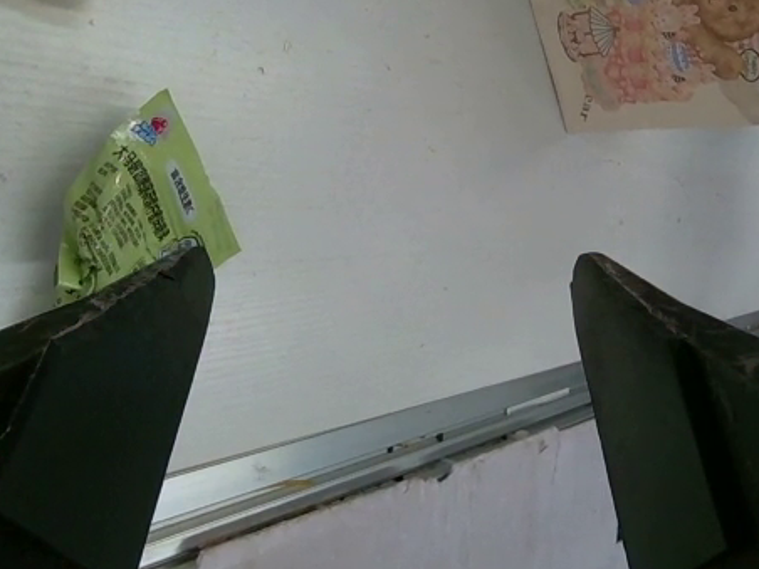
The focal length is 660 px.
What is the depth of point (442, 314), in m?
0.41
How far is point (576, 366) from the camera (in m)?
0.51
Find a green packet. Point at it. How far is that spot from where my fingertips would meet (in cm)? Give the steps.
Where the fingertips would meet: at (388, 265), depth ~ 14.9 cm
Green packet: at (143, 202), depth ~ 25.9 cm
Forward = object depth - fingertip depth = 25.9 - 14.9 = 11.0 cm
Right of the fingertips ~ -10.1 cm
Down from the fingertips ~ -1.2 cm
Straight-line distance = sqrt(forward**2 + right**2 + down**2) = sqrt(11.0**2 + (-10.1)**2 + (-1.2)**2) = 15.0 cm
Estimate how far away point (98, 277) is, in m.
0.24
